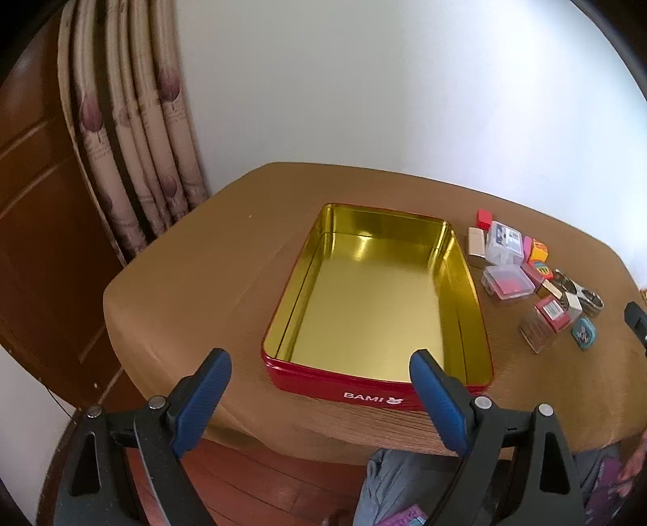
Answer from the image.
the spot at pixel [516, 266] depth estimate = 267mm
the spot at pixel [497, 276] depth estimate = 263mm
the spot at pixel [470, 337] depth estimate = 189mm
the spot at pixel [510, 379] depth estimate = 184mm
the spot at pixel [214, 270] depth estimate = 321mm
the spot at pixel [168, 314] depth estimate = 267mm
